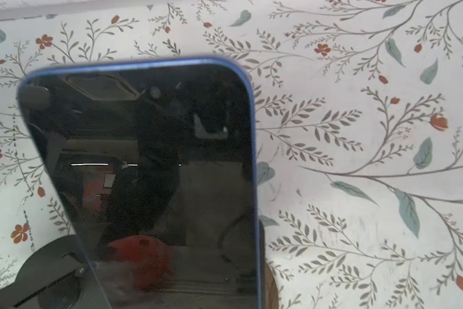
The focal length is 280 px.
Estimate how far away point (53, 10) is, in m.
0.326
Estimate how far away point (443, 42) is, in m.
0.286
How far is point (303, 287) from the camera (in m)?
0.227
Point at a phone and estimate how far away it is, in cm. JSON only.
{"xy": [142, 132], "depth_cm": 8.7}
